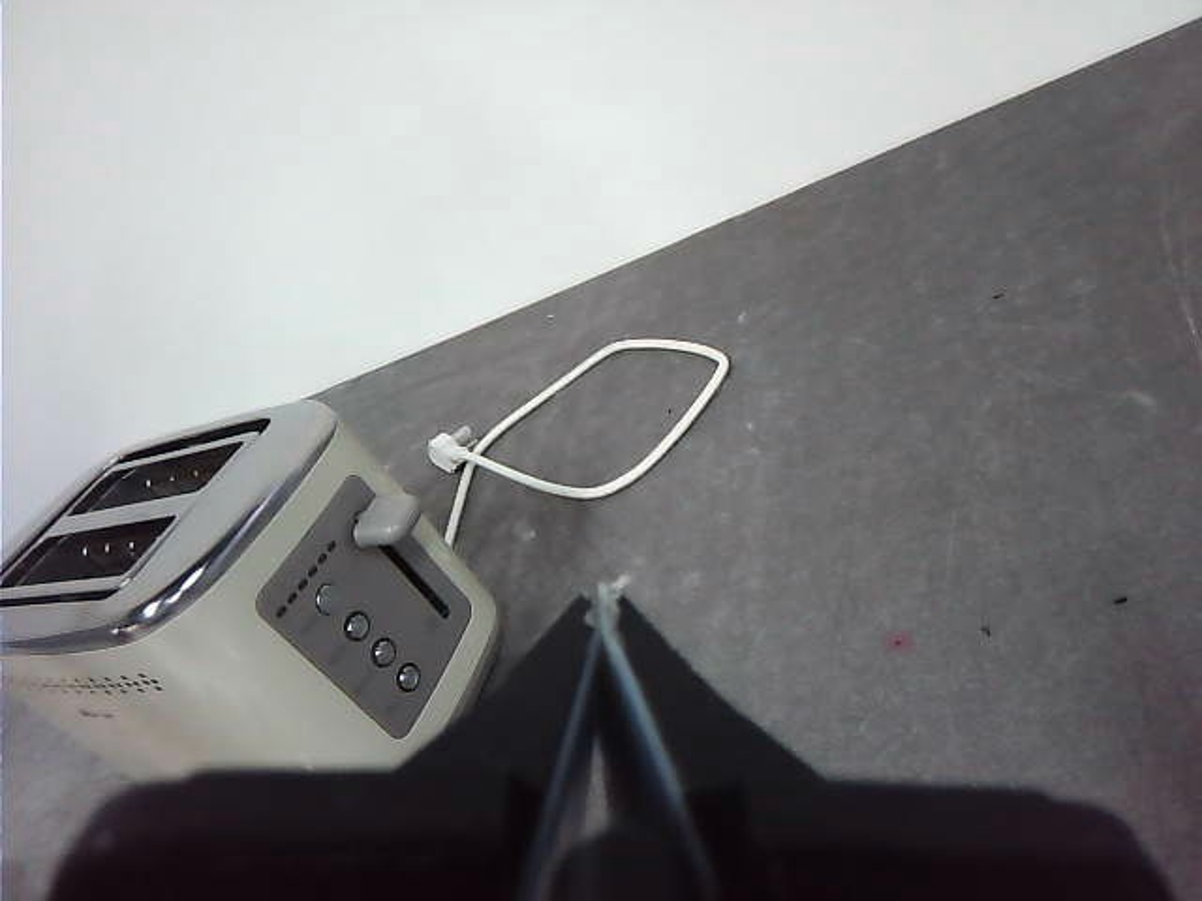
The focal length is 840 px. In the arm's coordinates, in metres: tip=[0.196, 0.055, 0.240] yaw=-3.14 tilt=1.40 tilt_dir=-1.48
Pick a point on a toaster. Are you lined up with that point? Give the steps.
Toaster: at (235, 599)
Spot straight below the gripper: below the image
Error right in the image: about -0.208 m
Error up in the image: about 0.165 m
Image right, in the arm's axes = (cos(yaw), sin(yaw)) = (cos(-3.14), sin(-3.14)) = (-1.000, -0.002)
Image up, in the arm's axes = (-sin(yaw), cos(yaw)) = (0.002, -1.000)
Move = error right * image right + error up * image up = -0.208 * (-1.000, -0.002) + 0.165 * (0.002, -1.000) = (0.208, -0.165) m
Goal = tip + move = (0.196, 0.055) + (0.208, -0.165) = (0.404, -0.110) m
Distance to move = sqrt(0.208^2 + (-0.165)^2) = 0.265 m
Lined up (within 0.02 m)? 0.265 >= 0.02, so no
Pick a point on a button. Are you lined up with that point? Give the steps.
Button: at (382, 652)
Spot straight below the gripper: below the image
Error right in the image: about -0.193 m
Error up in the image: about 0.192 m
Image right, in the arm's axes = (cos(yaw), sin(yaw)) = (cos(-3.14), sin(-3.14)) = (-1.000, -0.002)
Image up, in the arm's axes = (-sin(yaw), cos(yaw)) = (0.002, -1.000)
Move = error right * image right + error up * image up = -0.193 * (-1.000, -0.002) + 0.192 * (0.002, -1.000) = (0.193, -0.192) m
Goal = tip + move = (0.196, 0.055) + (0.193, -0.192) = (0.389, -0.137) m
Distance to move = sqrt(0.193^2 + (-0.192)^2) = 0.272 m
Lined up (within 0.02 m)? 0.272 >= 0.02, so no
